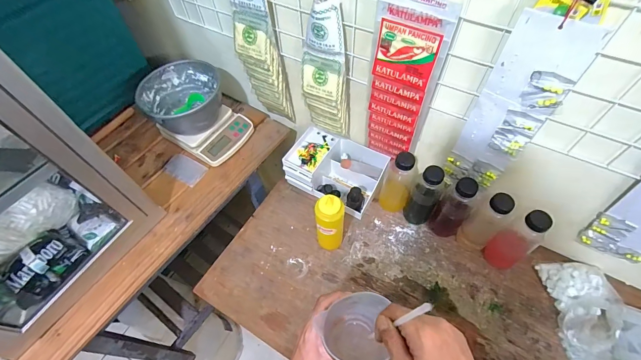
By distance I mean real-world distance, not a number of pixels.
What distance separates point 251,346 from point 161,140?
3.060 ft

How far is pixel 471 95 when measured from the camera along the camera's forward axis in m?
0.549

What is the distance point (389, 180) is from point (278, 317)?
15.66 inches

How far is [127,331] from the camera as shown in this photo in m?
1.339

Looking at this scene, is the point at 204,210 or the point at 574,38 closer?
the point at 574,38

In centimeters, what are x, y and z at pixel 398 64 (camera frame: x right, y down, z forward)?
(13.1, -19.3, 52.9)

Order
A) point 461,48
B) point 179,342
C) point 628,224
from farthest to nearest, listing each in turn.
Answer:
point 179,342 > point 628,224 > point 461,48

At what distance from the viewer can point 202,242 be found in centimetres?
145.8

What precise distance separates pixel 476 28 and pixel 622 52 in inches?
6.97

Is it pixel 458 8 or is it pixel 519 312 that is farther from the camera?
pixel 519 312

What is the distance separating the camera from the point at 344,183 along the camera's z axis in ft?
2.809

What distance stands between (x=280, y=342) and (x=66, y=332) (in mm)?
409

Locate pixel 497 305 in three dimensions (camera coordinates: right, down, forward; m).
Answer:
(0.381, 0.269, 0.681)

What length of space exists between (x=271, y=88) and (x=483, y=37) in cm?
45.6

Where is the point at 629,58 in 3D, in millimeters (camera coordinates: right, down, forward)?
(387, -152, 397)

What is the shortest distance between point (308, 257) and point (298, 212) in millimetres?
119

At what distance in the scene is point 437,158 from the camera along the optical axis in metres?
0.705

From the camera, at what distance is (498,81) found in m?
0.480

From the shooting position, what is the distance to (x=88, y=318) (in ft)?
2.040

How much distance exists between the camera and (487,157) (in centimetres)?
59.1

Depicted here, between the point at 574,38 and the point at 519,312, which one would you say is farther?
the point at 519,312

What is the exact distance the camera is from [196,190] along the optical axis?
769mm

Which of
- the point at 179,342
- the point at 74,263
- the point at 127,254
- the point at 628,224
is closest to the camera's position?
the point at 628,224
